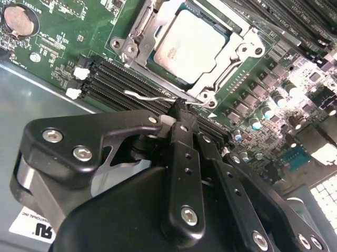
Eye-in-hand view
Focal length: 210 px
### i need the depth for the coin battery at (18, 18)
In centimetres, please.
14.7 cm

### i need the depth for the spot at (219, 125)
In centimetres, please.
20.0 cm

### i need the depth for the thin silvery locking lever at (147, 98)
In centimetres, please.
18.5 cm

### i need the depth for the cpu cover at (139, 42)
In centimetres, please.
15.5 cm

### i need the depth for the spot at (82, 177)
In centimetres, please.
6.6 cm

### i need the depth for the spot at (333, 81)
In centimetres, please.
17.0 cm

